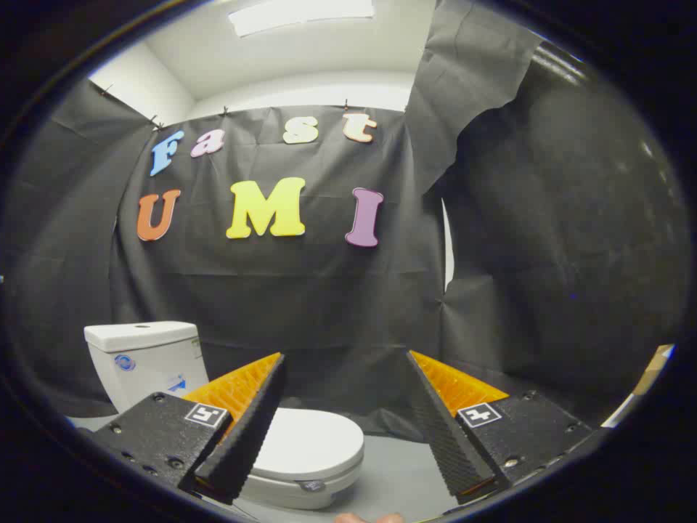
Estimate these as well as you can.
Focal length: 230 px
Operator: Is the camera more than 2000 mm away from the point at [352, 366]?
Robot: No
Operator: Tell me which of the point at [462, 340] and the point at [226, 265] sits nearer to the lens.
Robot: Measured from the camera, the closer of the point at [462, 340] and the point at [226, 265] is the point at [462, 340].
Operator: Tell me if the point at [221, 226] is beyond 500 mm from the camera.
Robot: Yes
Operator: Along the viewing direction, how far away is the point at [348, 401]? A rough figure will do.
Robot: Measured from the camera, the point at [348, 401] is 1025 mm away.
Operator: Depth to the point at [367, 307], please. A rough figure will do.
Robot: From the lens, the point at [367, 307] is about 1097 mm away.
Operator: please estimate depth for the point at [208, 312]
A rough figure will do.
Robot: As far as I can tell, the point at [208, 312] is 1014 mm from the camera.
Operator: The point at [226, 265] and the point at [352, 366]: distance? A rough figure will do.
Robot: distance from the point at [226, 265] to the point at [352, 366] is roughly 851 mm
